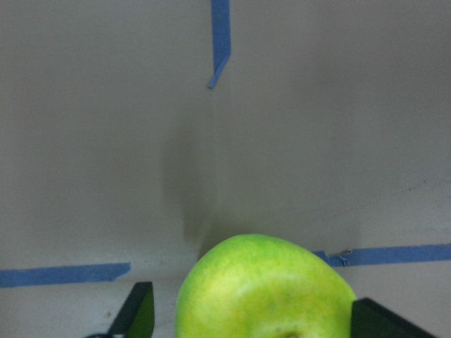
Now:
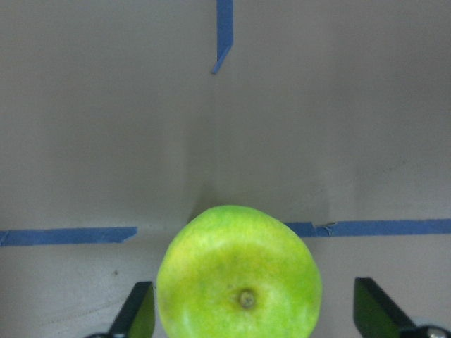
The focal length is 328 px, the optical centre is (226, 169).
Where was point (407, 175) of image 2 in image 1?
[428, 196]
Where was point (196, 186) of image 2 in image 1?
[195, 216]
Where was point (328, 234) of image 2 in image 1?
[343, 263]
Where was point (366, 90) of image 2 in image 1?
[381, 103]
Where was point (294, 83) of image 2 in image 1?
[302, 97]
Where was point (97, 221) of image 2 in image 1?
[86, 258]
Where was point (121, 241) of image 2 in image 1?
[113, 280]
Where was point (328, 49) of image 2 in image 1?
[339, 58]
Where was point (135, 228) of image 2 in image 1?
[128, 264]
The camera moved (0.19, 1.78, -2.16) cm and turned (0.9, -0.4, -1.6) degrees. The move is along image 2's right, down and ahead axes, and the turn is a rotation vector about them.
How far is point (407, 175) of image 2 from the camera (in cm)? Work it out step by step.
Match in image 1: (428, 196)
Lens distortion: small
Corrected for the turn = (428, 196) rotated by (-0.9, 0.4, 1.6) degrees = (431, 207)
Shift in y = 207 - 175 = 32 px
Pixels from centre = 207 - 169 = 38 px
Depth = (focal length * move down - pixels from centre * move ahead) / shift = (328 * 1.78 - 38 * (-2.16)) / 32 = (583.84 - (-82.08)) / 32 = 665.92 / 32 = 20.8 cm
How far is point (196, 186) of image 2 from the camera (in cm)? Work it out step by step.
Match in image 1: (195, 216)
Lens distortion: small
Corrected for the turn = (195, 216) rotated by (-0.9, 0.4, 1.6) degrees = (196, 220)
Shift in y = 220 - 186 = 34 px
Pixels from centre = 220 - 169 = 51 px
Depth = (focal length * move down - pixels from centre * move ahead) / shift = (328 * 1.78 - 51 * (-2.16)) / 34 = (583.84 - (-110.16)) / 34 = 694 / 34 = 20.4 cm
